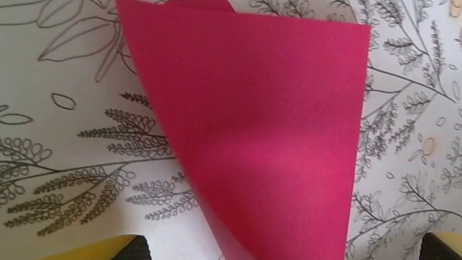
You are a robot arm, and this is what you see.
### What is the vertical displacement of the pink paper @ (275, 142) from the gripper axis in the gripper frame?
up by 1.2 cm

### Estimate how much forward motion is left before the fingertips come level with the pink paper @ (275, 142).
~3.3 cm

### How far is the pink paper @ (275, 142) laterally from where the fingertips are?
left by 0.3 cm

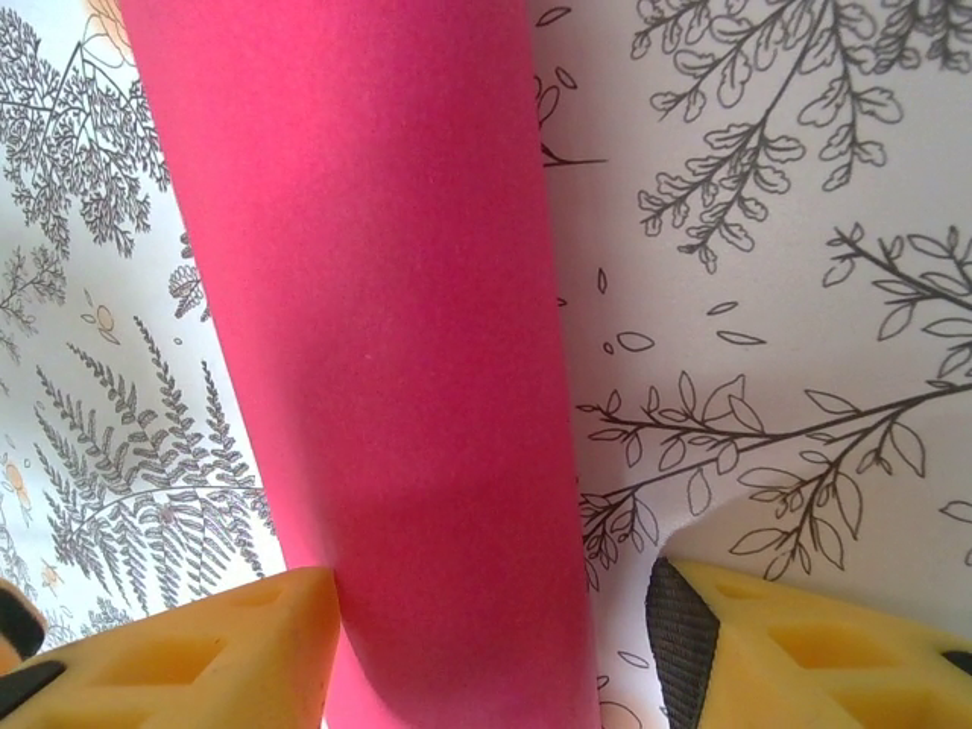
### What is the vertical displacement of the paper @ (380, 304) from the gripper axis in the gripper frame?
up by 4.7 cm

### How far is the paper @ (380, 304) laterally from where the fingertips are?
left by 1.5 cm

